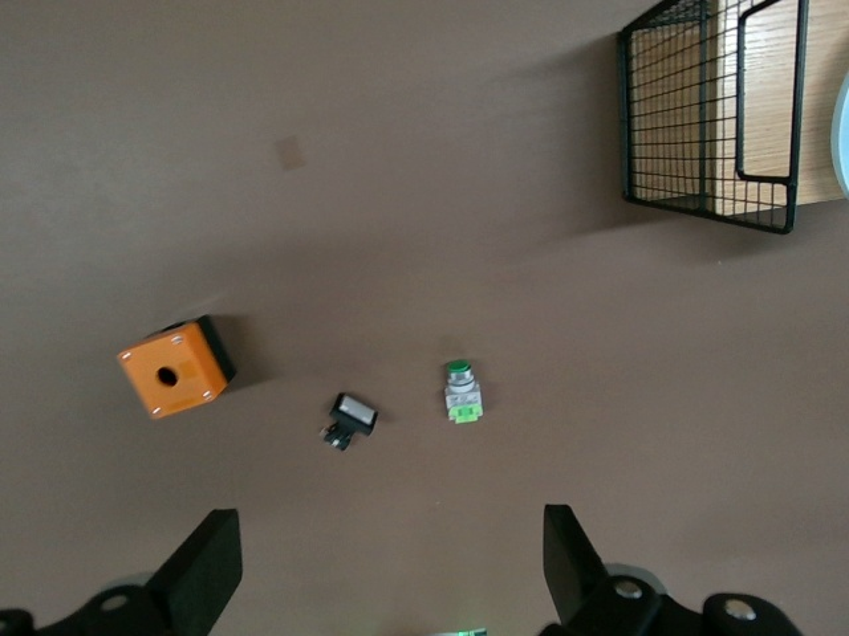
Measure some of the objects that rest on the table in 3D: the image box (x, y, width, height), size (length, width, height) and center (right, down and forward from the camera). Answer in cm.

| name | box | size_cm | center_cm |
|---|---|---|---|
| orange box | [117, 315, 118, 104] | [8.1, 7.8, 6.6] | [-25.5, 4.7, 54.0] |
| small black electronic component | [321, 394, 57, 56] | [6.2, 4.9, 3.3] | [-8.6, 12.1, 58.0] |

